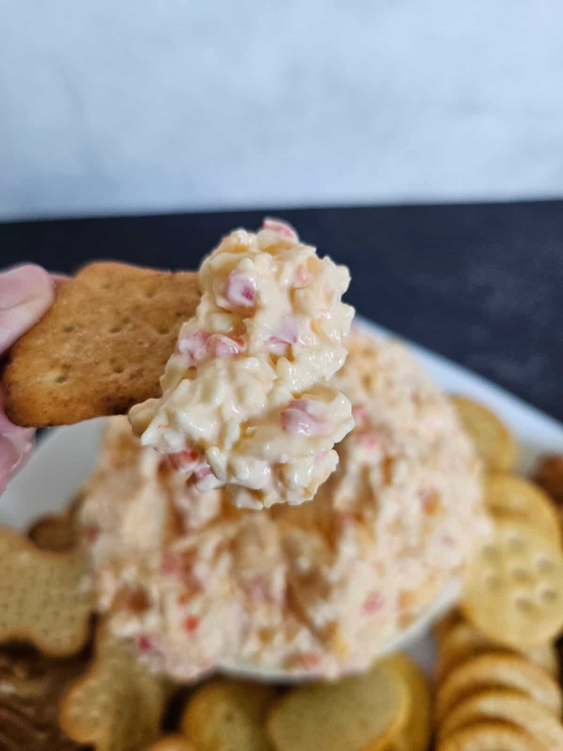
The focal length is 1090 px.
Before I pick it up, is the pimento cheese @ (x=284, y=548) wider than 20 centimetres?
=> Nope
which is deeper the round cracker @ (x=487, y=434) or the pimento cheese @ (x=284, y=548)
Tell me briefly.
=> Probably the round cracker.
